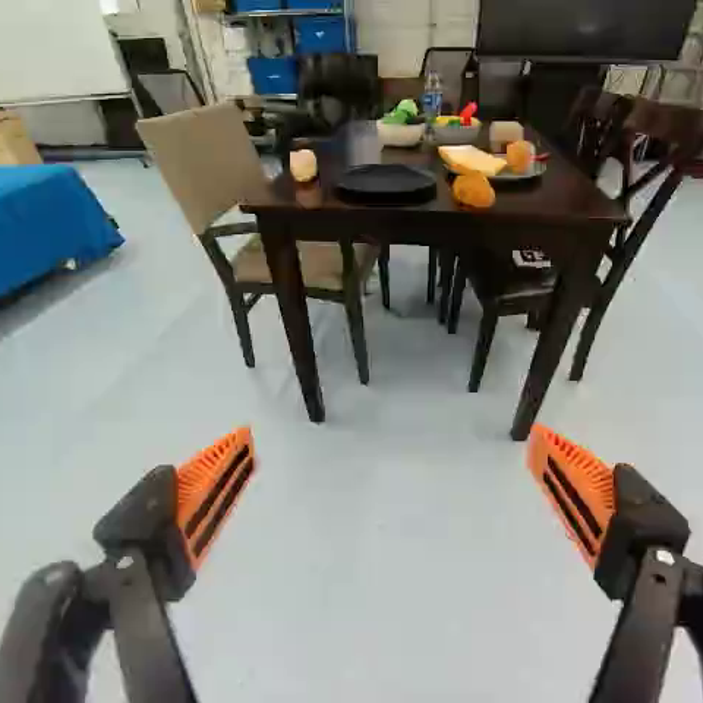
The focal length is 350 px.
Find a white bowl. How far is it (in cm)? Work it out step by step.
Location: (396, 135)
Edge pixels: (379, 133), (423, 136)
Span in pixels = sqrt((423 - 379)**2 + (136 - 133)**2) = 44 px
Physical span ~ 13.5 cm
Depth = focal length * physical span / span in pixels = 350 * 13.5 / 44 = 107.4 cm
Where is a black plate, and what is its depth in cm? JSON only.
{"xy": [415, 189], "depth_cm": 73.7}
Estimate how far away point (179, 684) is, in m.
0.076
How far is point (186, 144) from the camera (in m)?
0.874
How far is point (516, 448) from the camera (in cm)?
111.3
